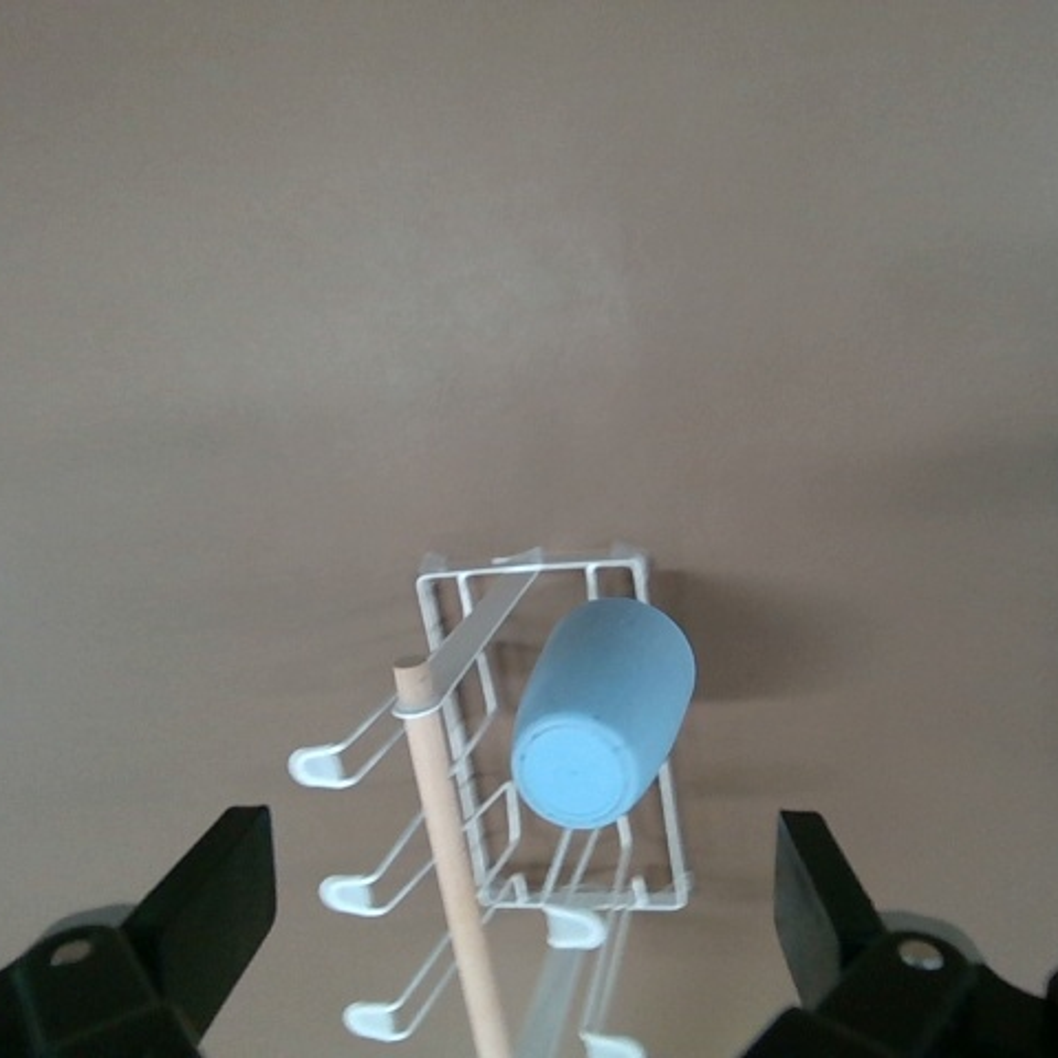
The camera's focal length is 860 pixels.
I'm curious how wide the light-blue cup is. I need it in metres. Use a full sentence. From the image, the width of the light-blue cup is estimated at 0.067m.
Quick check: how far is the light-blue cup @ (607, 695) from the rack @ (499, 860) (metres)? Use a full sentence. Taking depth into account, the light-blue cup @ (607, 695) and the rack @ (499, 860) are 0.240m apart.
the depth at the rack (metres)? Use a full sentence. The rack appears at a camera distance of 0.533m.
